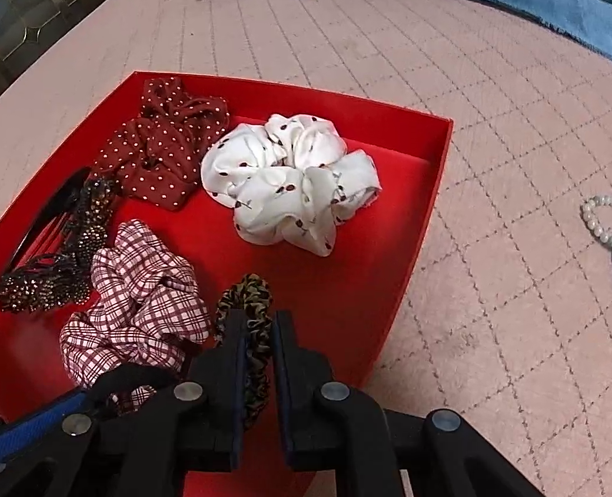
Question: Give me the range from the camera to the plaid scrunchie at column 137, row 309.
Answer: 0.141 metres.

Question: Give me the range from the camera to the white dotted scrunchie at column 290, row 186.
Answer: 0.146 metres.

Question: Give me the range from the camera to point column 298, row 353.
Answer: 0.098 metres.

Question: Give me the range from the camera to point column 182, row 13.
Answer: 0.361 metres.

